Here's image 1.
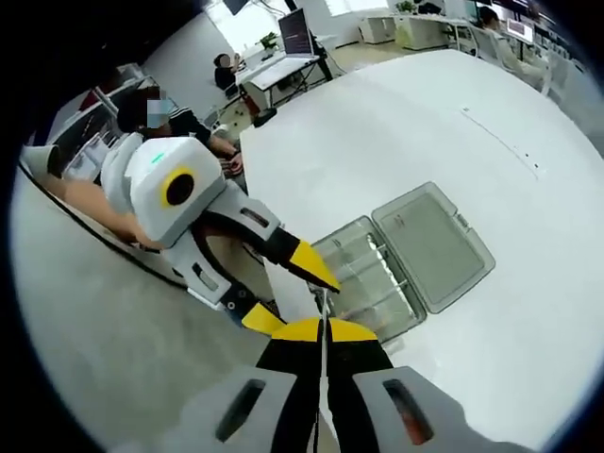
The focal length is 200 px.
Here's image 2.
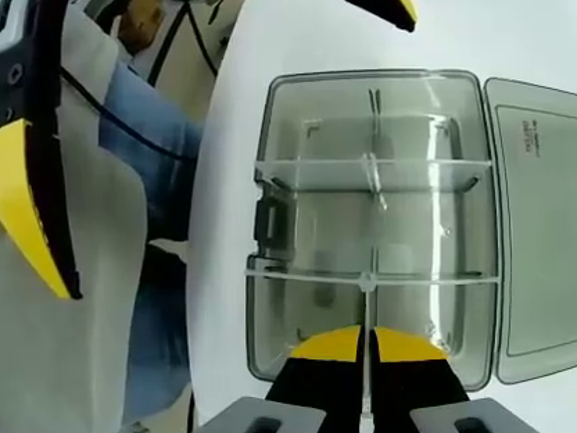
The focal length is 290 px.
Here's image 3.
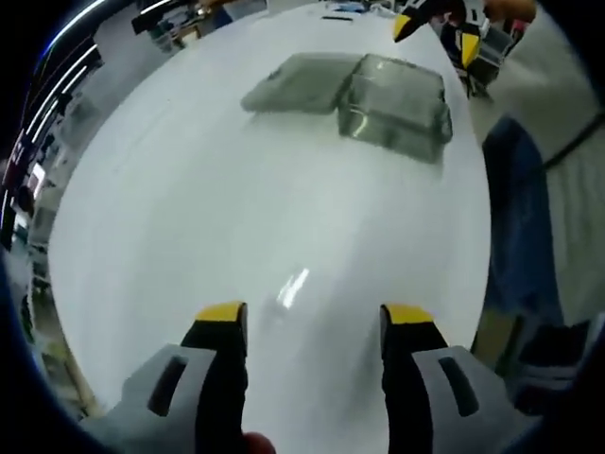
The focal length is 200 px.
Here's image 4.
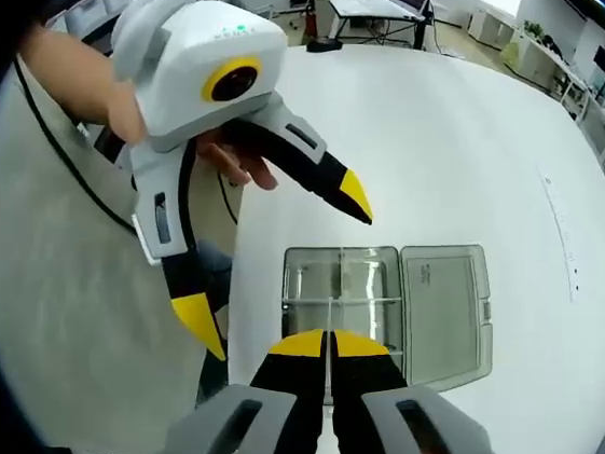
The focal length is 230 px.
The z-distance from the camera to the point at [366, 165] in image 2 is 5.2 inches.
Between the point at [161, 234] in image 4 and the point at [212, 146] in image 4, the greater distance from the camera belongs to the point at [212, 146] in image 4.
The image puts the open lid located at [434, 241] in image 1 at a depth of 9.7 inches.
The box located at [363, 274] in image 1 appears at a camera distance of 11.0 inches.
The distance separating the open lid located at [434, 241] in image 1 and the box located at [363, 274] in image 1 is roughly 4.5 inches.
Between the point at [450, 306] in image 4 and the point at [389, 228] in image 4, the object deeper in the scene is the point at [389, 228] in image 4.
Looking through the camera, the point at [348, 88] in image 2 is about 6.0 inches away.
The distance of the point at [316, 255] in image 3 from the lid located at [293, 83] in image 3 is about 9.8 inches.
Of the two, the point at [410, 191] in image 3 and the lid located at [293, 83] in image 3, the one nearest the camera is the point at [410, 191] in image 3.
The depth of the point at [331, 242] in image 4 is 10.9 inches.
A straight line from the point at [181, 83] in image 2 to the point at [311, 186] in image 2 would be 55.5 inches long.
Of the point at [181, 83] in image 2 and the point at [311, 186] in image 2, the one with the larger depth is the point at [181, 83] in image 2.
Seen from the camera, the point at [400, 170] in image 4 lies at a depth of 12.1 inches.
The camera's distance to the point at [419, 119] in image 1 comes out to 14.8 inches.
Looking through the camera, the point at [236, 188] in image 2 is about 8.1 inches away.
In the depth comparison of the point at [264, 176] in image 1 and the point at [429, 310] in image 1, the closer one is the point at [429, 310] in image 1.
